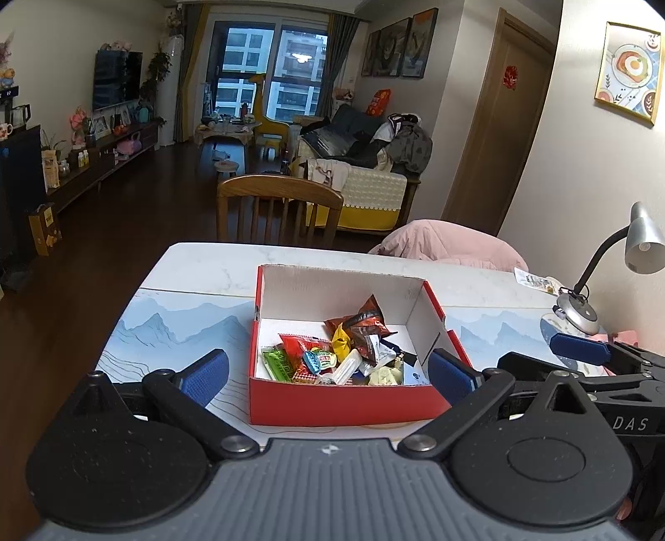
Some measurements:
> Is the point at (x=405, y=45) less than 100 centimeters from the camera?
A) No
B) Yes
A
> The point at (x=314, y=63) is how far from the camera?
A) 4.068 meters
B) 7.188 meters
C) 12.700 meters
A
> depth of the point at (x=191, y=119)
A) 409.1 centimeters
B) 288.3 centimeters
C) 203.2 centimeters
A
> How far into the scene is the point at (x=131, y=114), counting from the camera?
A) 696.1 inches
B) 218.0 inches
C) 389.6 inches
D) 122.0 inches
D
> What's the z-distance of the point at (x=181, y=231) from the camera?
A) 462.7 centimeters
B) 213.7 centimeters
B
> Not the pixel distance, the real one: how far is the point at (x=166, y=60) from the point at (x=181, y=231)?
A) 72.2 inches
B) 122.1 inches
B
